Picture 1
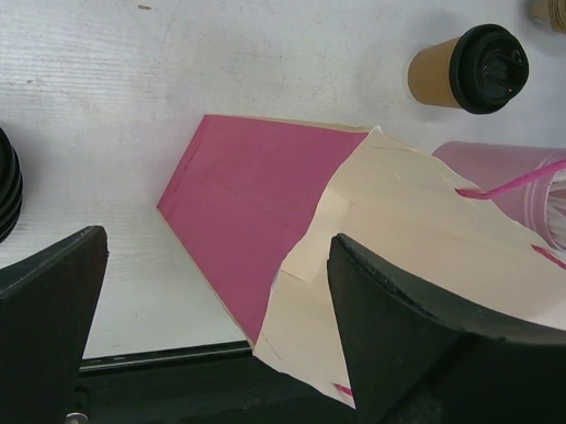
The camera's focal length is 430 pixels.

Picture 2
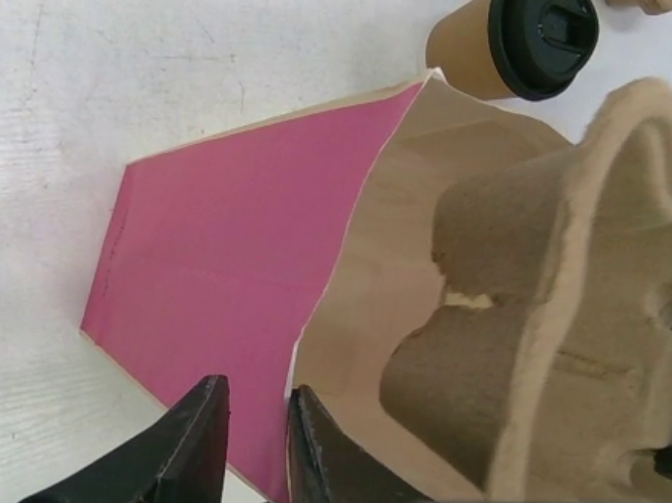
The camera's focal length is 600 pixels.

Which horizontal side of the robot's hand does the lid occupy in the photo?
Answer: right
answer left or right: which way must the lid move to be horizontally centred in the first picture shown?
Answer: left
